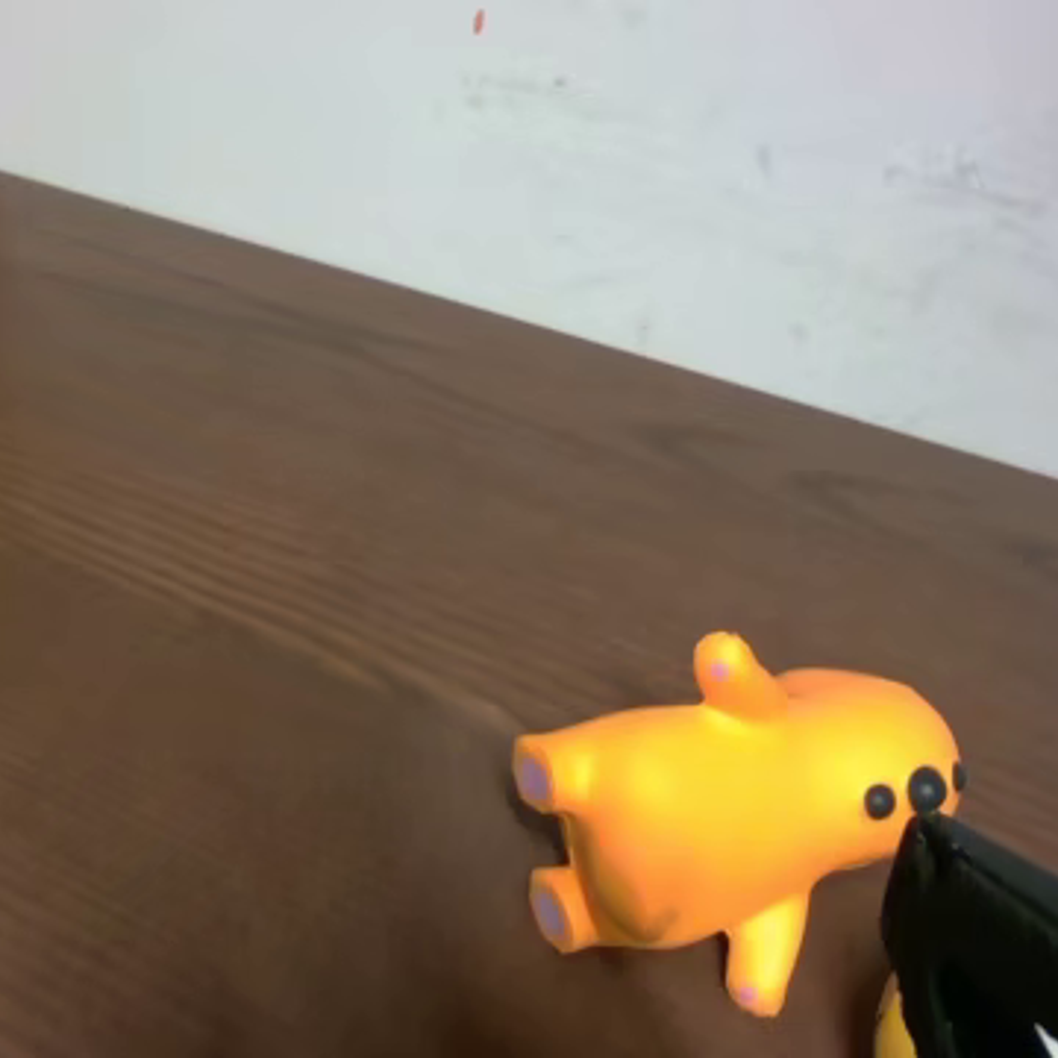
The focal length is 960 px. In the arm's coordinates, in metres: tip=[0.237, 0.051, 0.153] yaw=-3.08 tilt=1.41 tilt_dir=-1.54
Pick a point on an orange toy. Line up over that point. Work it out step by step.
Orange toy: at (736, 794)
Going straight down, the gripper lands: below the picture
Offset right in the picture ≈ 0.101 m
Offset up in the picture ≈ 0.102 m
Picture right, in the arm's axes = (cos(yaw), sin(yaw)) = (cos(-3.08), sin(-3.08)) = (-0.998, -0.062)
Picture up, in the arm's axes = (-sin(yaw), cos(yaw)) = (0.062, -0.998)
Move = offset right × picture right + offset up × picture up = 0.101 × (-0.998, -0.062) + 0.102 × (0.062, -0.998) = (-0.094, -0.108) m
Target = tip + move = (0.237, 0.051) + (-0.094, -0.108) = (0.143, -0.057) m
Length of the move = √((-0.094)² + (-0.108)²) = 0.143 m
Lined up before moving (within 0.02 m)? 0.143 ≥ 0.02, so no
